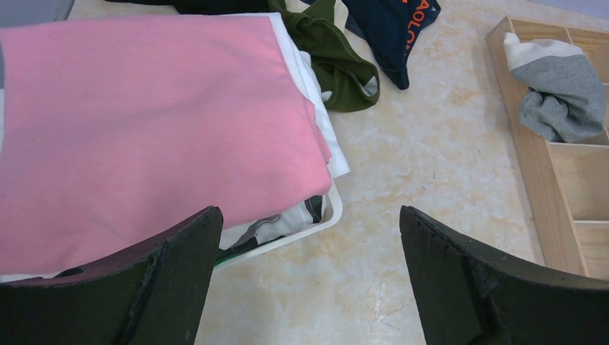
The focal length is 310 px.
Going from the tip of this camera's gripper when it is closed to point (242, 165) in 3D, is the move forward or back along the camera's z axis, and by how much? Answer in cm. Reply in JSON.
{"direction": "forward", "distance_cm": 7.6}

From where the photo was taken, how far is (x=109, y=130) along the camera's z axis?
0.221 metres

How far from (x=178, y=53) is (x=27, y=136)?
0.122 meters

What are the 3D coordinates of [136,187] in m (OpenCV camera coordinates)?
(-0.117, 0.010, 0.208)

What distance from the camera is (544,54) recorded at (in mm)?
427

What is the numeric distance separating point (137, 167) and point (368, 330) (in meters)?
0.288

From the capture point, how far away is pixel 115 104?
0.233 metres

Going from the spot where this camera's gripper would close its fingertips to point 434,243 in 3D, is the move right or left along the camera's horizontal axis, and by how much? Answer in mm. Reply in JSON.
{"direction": "right", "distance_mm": 43}

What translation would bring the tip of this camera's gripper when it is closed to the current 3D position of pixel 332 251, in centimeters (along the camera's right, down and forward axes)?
(2.6, 7.3, 21.5)

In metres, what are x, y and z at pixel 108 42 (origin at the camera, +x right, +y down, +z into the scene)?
(-0.162, -0.105, 0.247)

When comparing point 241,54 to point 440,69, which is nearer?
point 241,54

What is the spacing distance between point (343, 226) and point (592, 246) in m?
0.367

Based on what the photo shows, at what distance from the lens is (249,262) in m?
0.342

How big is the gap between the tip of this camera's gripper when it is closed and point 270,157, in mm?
91

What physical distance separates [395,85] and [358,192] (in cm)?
18.2

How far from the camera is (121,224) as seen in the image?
20.3 centimetres

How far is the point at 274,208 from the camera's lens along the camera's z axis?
0.231 m

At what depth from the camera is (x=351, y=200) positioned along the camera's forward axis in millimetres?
389

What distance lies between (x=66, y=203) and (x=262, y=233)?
0.142 m

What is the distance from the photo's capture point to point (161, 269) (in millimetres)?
89

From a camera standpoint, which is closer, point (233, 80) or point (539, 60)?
point (233, 80)

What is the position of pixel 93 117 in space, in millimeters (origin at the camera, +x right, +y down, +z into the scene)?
(-160, -41, 226)

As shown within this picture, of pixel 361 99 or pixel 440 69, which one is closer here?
pixel 361 99

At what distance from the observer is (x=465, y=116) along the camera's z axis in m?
0.469

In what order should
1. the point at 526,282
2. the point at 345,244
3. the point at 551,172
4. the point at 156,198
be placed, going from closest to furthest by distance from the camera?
the point at 526,282 < the point at 156,198 < the point at 345,244 < the point at 551,172

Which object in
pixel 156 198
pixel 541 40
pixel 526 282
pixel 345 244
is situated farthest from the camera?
pixel 541 40

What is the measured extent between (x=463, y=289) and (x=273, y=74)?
237mm
